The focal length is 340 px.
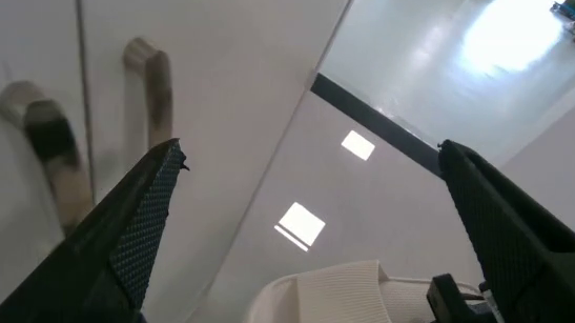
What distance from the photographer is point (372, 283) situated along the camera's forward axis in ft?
0.971

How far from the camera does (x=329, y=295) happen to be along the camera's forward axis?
0.291 meters

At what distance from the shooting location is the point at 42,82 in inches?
4.58

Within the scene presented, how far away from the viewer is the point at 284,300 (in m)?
0.322

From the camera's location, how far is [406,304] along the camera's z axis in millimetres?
338

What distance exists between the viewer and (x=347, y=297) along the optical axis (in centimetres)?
28.8

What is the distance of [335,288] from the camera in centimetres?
29.5

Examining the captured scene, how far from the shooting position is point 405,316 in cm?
32.8

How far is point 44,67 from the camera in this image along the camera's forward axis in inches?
4.49
